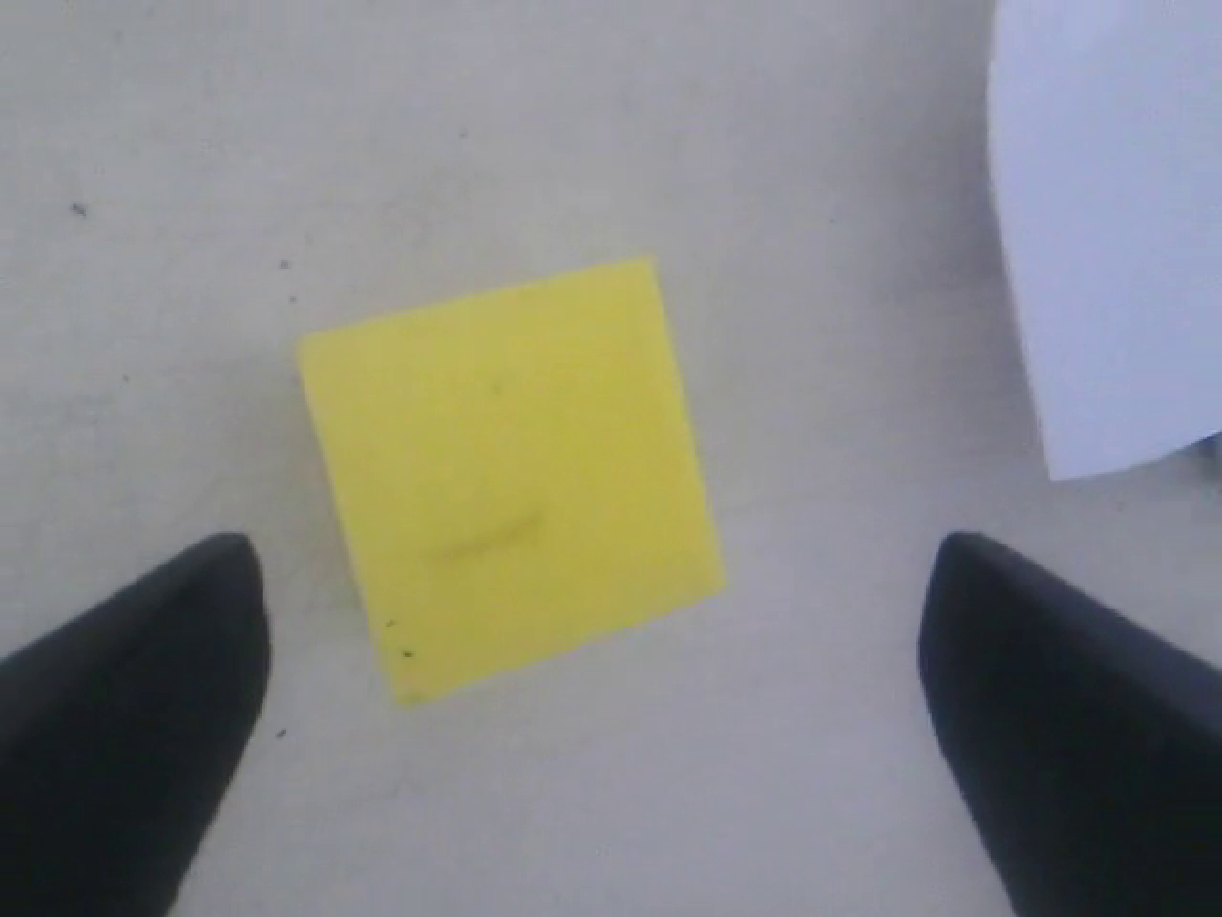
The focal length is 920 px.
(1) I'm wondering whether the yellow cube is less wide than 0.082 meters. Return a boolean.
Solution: True
